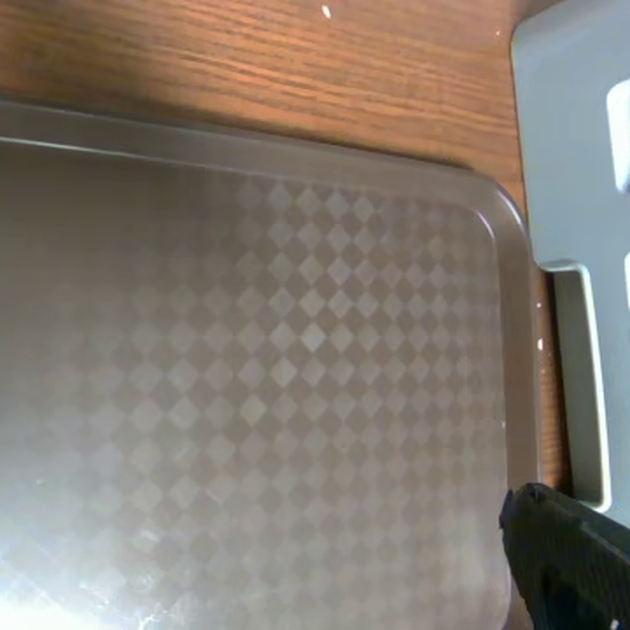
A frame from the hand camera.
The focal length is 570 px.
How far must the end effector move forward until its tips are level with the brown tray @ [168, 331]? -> 16.4 centimetres
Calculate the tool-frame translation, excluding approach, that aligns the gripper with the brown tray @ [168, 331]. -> 3.1 centimetres to the left; 5.1 centimetres down
